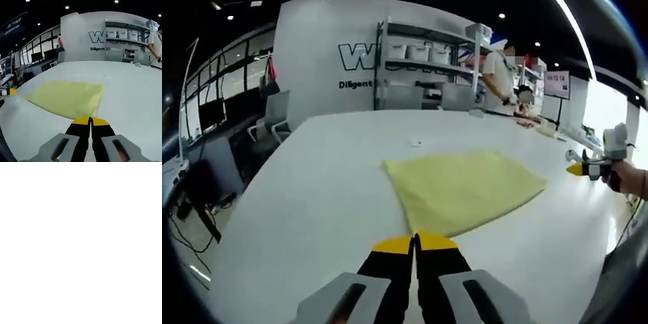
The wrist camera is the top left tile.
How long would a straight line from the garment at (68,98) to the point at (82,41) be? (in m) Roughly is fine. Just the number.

2.62

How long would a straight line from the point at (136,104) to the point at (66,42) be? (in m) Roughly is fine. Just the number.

2.94

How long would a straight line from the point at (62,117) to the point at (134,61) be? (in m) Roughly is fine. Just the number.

2.04

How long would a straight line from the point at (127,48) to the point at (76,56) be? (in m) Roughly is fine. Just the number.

1.97

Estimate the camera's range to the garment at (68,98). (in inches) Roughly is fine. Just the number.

11

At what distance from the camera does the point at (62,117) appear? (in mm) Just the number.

202

